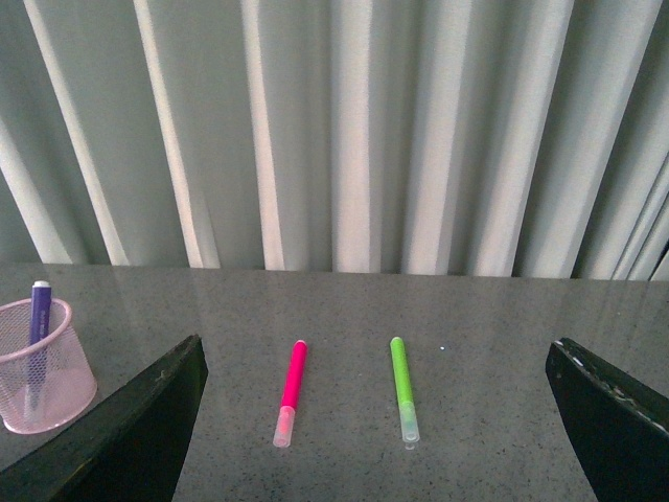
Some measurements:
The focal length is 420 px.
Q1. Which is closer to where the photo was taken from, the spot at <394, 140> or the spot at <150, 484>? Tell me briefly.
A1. The spot at <150, 484>, I think.

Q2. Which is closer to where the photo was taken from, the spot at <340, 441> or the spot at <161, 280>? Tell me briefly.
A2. The spot at <340, 441>, I think.

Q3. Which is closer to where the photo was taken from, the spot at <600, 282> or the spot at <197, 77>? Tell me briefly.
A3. The spot at <197, 77>, I think.

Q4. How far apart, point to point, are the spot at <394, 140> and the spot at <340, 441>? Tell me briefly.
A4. That's roughly 0.399 metres.

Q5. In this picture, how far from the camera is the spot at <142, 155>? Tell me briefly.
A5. It's 0.610 metres away.

